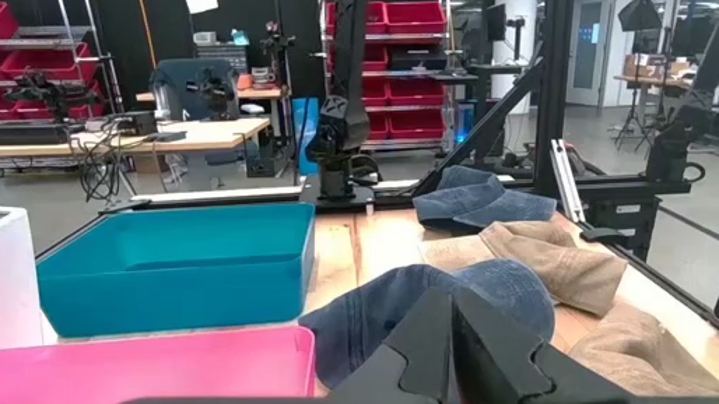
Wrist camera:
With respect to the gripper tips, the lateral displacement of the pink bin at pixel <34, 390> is 27.3 centimeters to the left.
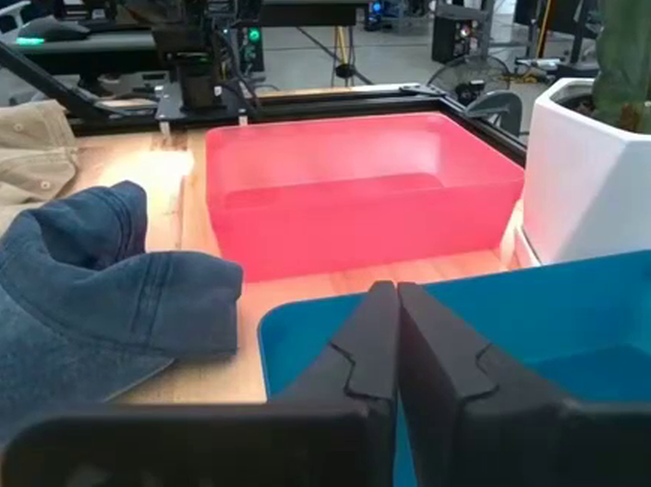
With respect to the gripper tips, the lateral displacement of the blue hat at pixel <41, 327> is 17.4 centimeters to the left.
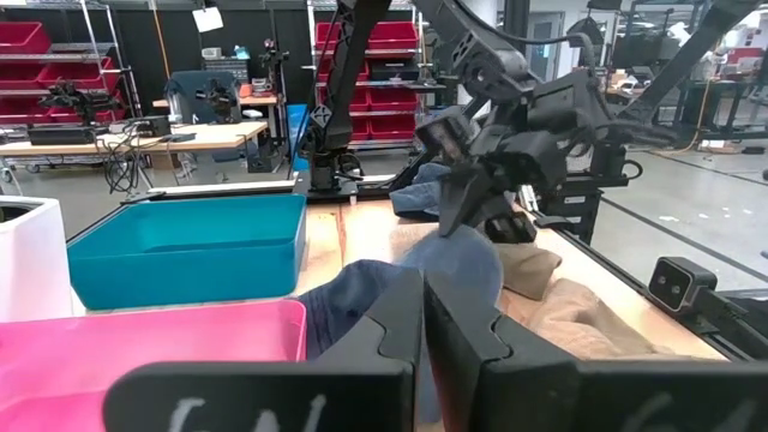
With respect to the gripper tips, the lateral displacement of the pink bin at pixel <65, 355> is 27.3 centimeters to the left.
